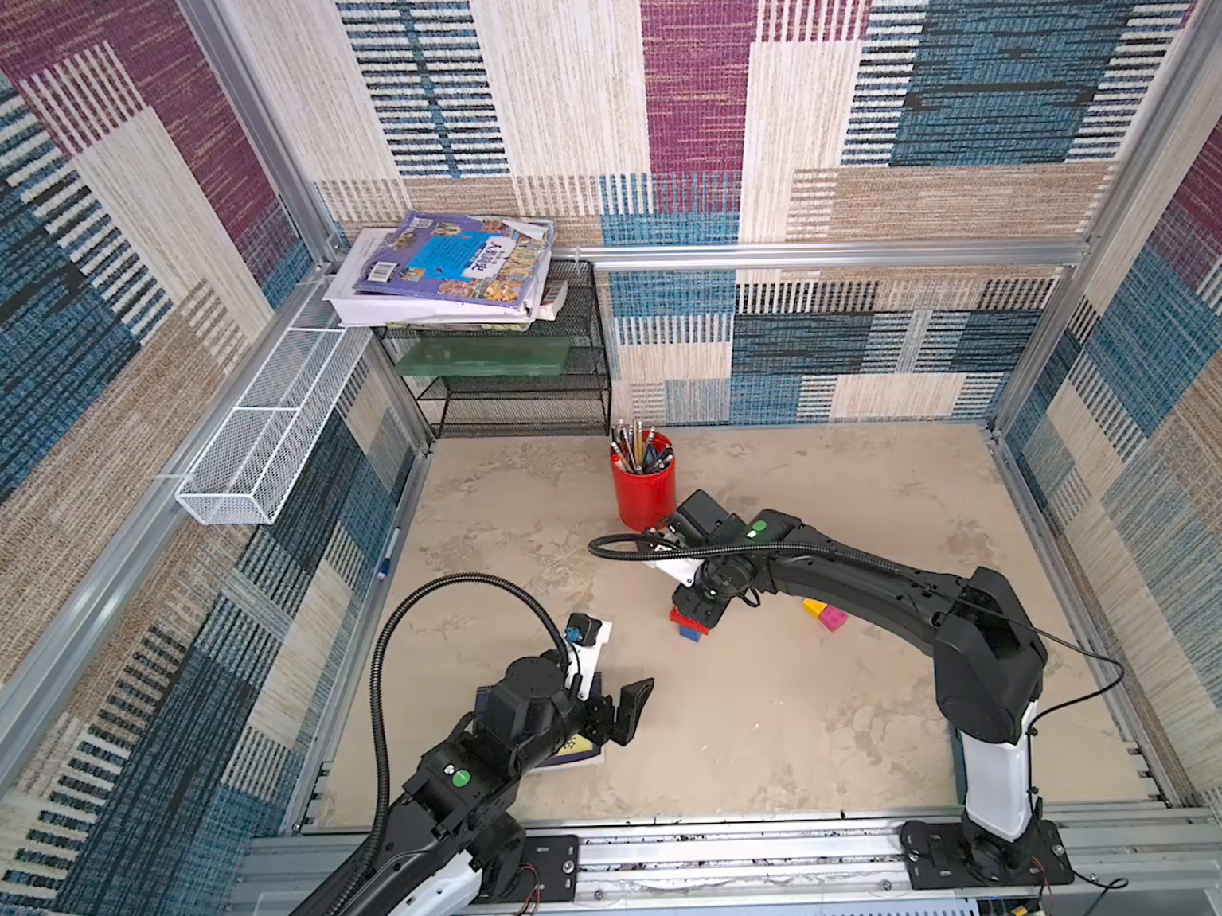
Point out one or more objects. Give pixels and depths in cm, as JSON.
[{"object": "pencils in cup", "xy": [636, 449], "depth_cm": 102.3}, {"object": "dark blue notebook", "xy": [579, 746], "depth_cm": 82.6}]
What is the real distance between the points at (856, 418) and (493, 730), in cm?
95.4
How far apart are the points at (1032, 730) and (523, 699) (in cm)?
47.2
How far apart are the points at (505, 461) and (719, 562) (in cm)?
64.0
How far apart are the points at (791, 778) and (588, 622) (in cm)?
37.8
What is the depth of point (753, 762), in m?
0.834
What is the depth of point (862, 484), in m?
1.146
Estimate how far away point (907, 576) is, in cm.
54.6
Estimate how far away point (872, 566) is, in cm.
57.0
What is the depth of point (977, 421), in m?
1.268
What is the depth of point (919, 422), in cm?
127.7
